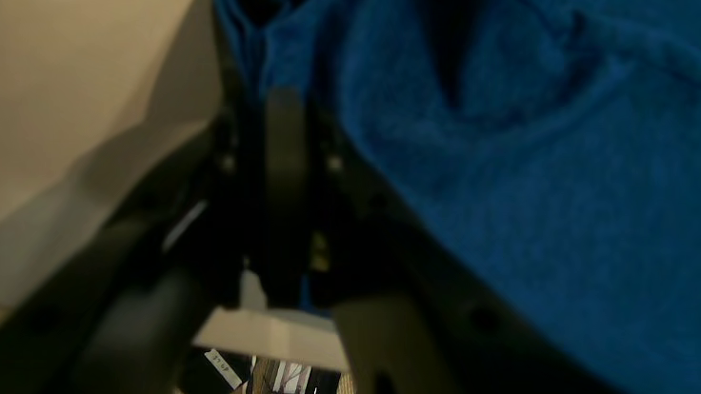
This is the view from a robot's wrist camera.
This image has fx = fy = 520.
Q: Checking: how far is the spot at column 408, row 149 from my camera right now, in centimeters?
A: 14.6 cm
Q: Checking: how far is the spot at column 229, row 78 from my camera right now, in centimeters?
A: 12.9 cm
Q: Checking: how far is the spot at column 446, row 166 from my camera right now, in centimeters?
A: 15.2 cm
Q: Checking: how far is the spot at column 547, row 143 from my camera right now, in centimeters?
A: 16.7 cm
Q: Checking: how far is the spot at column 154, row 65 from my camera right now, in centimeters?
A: 12.4 cm
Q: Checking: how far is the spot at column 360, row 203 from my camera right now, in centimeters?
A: 8.4 cm
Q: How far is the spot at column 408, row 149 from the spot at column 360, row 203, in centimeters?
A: 6.5 cm
